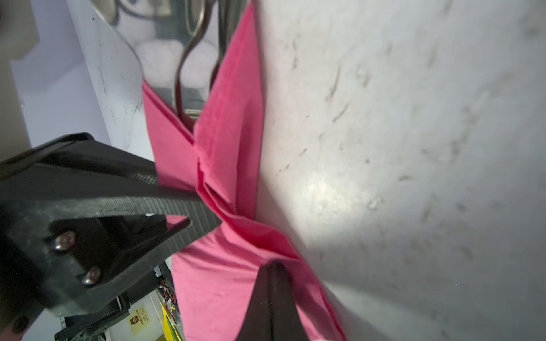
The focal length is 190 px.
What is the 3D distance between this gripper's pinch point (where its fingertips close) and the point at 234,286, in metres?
0.02

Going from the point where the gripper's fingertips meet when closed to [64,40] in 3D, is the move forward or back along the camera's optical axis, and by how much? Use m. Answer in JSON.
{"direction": "forward", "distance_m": 0.327}

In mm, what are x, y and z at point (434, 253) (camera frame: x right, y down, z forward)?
(42, 21, 48)

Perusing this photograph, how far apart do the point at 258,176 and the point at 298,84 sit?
0.141ft

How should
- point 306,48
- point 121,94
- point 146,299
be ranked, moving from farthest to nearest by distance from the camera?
point 146,299, point 121,94, point 306,48

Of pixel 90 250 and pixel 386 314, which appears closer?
pixel 386 314

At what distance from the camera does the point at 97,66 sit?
0.34 metres

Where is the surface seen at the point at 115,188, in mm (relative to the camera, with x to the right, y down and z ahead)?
(-65, 9, 81)

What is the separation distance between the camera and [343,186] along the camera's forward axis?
2.39 inches

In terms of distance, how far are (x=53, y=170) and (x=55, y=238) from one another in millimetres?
26

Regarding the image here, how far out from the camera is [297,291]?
81mm

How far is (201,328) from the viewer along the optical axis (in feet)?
0.41

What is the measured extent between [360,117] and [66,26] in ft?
2.14

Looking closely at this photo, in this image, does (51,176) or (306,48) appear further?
(51,176)

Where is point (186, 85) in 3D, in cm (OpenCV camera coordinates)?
(-3.3, -3.0, 7.6)

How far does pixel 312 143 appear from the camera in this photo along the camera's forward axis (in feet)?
0.21

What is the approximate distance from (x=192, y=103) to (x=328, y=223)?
6.9 centimetres

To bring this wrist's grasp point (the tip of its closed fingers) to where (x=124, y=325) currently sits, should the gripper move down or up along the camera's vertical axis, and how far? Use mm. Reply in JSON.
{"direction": "down", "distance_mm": 399}

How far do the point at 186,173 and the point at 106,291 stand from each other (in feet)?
0.22

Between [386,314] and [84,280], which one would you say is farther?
[84,280]

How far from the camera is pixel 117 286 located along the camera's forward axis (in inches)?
3.64

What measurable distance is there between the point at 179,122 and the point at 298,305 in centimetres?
8.8

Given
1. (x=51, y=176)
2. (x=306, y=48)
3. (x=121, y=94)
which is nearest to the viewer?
(x=306, y=48)

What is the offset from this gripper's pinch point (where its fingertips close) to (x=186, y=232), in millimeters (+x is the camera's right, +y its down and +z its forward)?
(-40, -19, 0)

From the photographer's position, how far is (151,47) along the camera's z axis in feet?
0.23

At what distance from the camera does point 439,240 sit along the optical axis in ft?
0.15

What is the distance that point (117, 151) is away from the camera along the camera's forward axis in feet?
0.35
